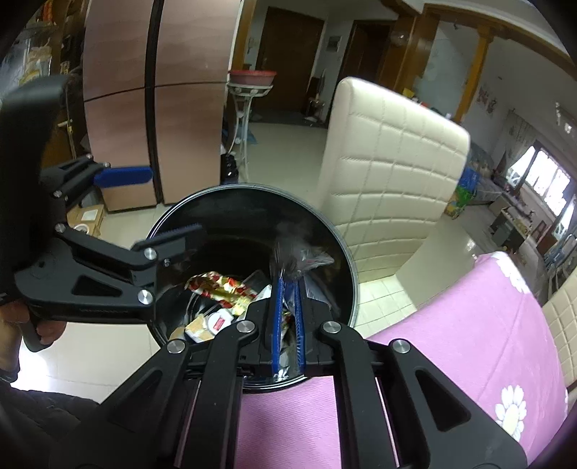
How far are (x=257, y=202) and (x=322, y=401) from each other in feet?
0.755

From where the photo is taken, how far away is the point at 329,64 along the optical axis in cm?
286.2

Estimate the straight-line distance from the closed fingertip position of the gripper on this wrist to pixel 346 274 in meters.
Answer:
0.124

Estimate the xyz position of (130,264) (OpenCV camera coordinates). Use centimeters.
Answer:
(-8.1, 1.6, 9.2)

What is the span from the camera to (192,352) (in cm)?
7.0

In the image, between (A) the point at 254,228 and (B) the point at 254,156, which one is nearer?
(A) the point at 254,228

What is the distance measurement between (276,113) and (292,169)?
1.917m

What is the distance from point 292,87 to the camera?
3326mm

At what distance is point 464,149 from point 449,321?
415mm

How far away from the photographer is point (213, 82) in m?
0.908

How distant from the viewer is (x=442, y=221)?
201.1 cm

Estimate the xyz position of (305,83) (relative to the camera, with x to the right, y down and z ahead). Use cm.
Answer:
(31.4, -267.4, 334.6)

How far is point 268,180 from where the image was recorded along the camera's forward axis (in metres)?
1.824

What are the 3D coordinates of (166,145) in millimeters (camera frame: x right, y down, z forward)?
(-691, -498, 1058)

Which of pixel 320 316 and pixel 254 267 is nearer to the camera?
pixel 320 316

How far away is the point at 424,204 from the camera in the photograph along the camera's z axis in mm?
460

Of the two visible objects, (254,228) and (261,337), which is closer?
(261,337)

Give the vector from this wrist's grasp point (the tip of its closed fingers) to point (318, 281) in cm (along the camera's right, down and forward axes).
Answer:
(3.6, 2.3, 14.0)

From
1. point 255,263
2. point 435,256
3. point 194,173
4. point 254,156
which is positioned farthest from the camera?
point 254,156

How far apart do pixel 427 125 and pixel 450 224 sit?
89.47 inches

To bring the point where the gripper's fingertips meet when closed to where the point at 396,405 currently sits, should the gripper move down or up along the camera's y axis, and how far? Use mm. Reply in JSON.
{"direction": "down", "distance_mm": 19}

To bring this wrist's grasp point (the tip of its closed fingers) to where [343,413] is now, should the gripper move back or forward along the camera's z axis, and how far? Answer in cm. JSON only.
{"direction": "back", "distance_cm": 8.3}

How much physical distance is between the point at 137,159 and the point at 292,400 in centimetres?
135.0

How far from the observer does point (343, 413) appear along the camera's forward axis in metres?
0.046

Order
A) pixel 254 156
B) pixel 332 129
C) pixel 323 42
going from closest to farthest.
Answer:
pixel 332 129 < pixel 254 156 < pixel 323 42

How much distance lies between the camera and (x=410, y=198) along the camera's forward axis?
1.421ft

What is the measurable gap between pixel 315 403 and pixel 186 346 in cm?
13.9
